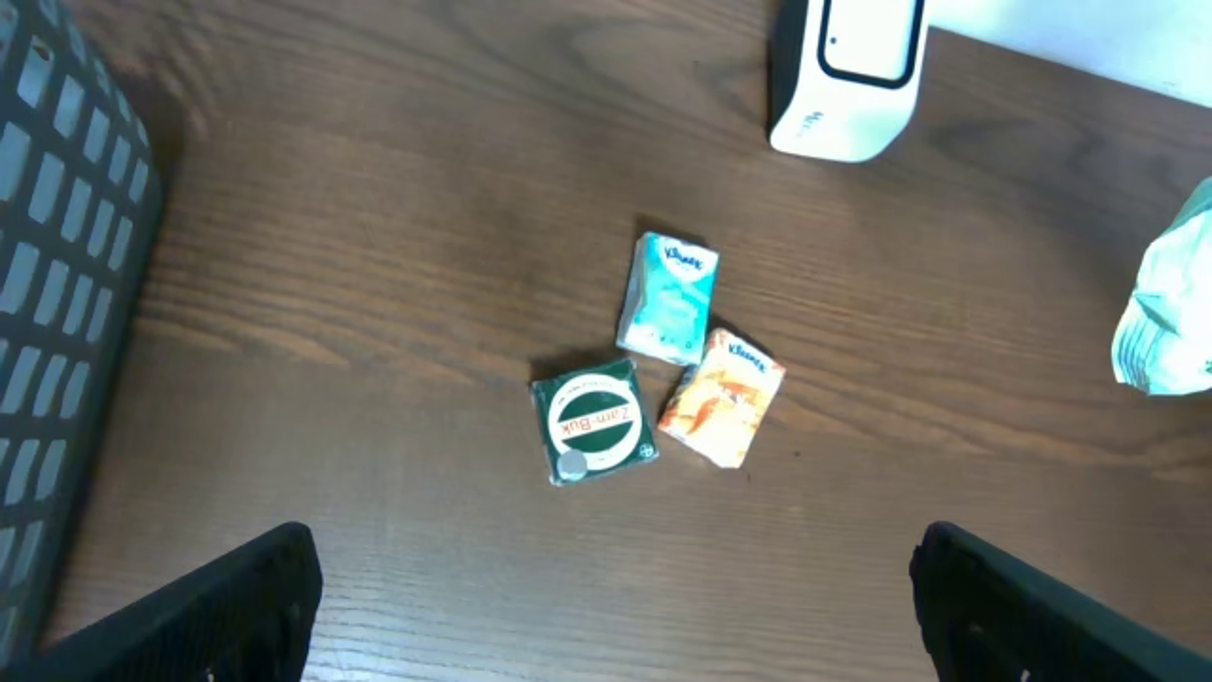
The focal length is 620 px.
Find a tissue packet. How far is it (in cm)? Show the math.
Pixel: (667, 305)
Opposite edges: (656, 357), (681, 240)
Size in pixels = √((681 - 656)² + (357 - 240)²) = 120 px
Physical size ≈ 7.6 cm
Depth = focal length · physical size / size in pixels = 620 · 7.6 / 120 = 39.3 cm
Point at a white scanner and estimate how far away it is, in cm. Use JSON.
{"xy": [847, 44], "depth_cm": 40.0}
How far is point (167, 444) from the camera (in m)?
0.33
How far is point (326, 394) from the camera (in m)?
0.35
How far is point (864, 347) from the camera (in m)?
0.44
